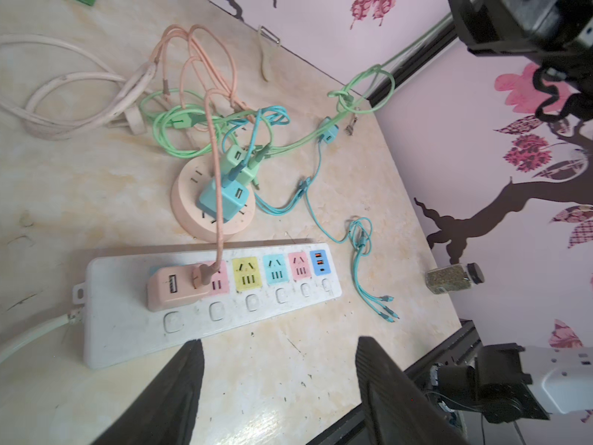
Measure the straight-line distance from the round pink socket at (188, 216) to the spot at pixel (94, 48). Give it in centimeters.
about 23.6 centimeters
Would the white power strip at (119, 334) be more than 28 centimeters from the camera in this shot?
no
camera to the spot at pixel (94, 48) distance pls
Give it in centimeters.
about 28.1 centimeters
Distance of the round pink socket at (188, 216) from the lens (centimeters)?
about 26.3 centimeters
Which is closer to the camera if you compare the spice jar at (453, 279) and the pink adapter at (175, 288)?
the pink adapter
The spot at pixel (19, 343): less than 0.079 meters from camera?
no
